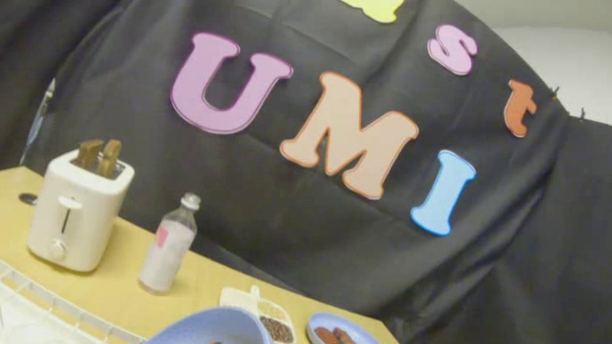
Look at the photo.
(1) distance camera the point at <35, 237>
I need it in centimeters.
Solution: 34.0
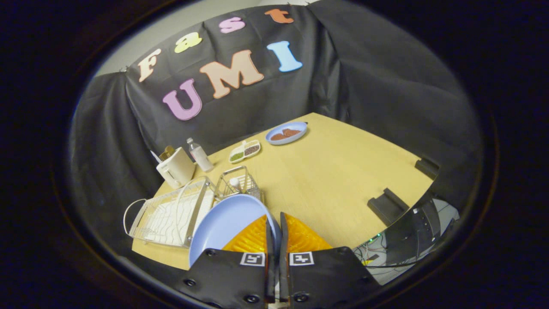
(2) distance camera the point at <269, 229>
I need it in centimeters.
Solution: 10.5
